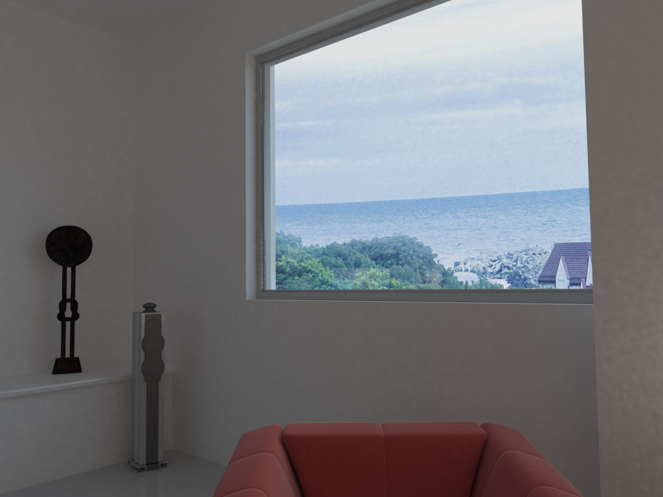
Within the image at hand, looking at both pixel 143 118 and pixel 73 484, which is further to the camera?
pixel 143 118

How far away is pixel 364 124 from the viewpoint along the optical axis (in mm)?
3620

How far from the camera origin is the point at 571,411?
2613 millimetres

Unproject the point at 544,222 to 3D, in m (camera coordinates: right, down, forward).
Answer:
(1.06, -0.13, 2.86)

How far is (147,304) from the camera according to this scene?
4189 millimetres

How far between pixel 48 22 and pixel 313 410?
12.1 ft

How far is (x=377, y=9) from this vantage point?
140 inches

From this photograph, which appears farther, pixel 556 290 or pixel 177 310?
pixel 177 310

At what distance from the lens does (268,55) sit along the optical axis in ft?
13.7

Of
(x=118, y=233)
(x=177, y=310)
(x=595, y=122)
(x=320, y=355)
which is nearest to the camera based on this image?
(x=595, y=122)

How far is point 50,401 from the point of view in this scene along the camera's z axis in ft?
12.8

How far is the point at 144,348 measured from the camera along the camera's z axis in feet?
13.4

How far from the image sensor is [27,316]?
4.38 meters

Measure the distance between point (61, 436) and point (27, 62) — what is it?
9.32ft

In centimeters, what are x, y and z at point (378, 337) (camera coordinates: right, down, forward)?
(27, 52, 333)

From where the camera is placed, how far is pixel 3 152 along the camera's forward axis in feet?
14.1

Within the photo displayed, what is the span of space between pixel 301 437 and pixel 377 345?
1.21 metres

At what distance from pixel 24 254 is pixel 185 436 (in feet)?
6.13

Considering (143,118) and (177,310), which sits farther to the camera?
(143,118)

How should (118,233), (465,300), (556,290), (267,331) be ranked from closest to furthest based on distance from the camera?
1. (556,290)
2. (465,300)
3. (267,331)
4. (118,233)

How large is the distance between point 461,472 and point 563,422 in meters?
0.78

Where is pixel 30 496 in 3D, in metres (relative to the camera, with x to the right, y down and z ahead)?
(-1.88, 1.55, 3.60)

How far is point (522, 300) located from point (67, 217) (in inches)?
142
